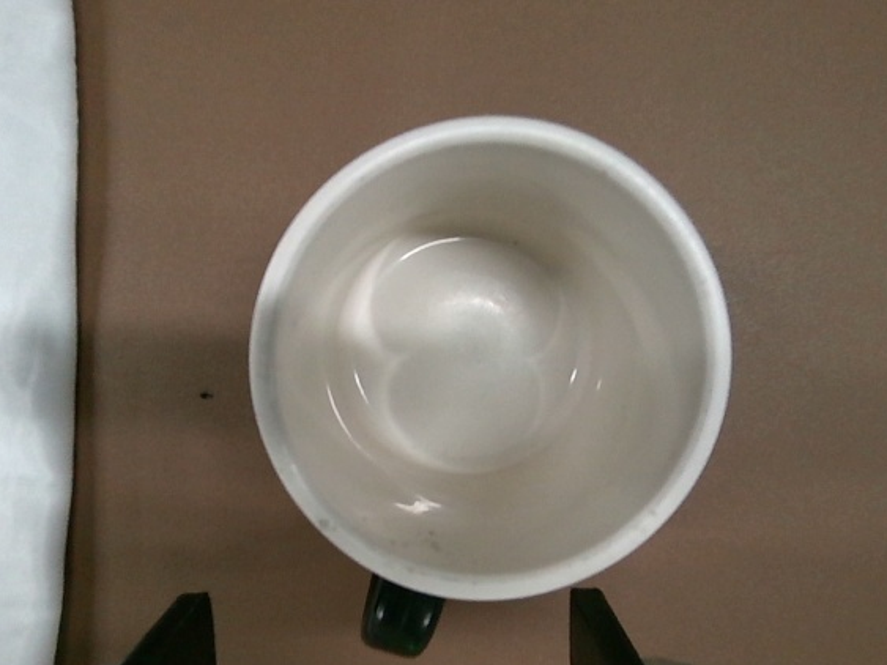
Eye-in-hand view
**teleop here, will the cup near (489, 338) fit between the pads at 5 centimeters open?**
No

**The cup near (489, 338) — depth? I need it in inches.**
I'd estimate 8.0 inches.

